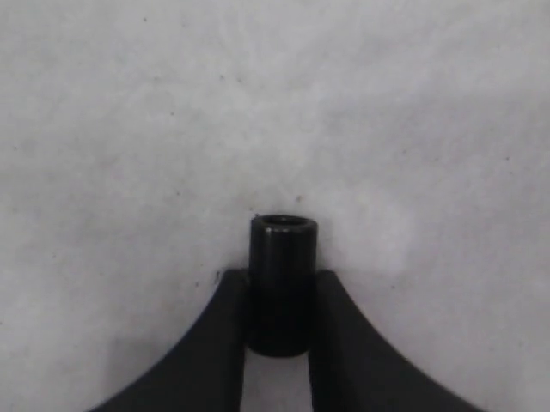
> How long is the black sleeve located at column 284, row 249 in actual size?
37 millimeters or so.
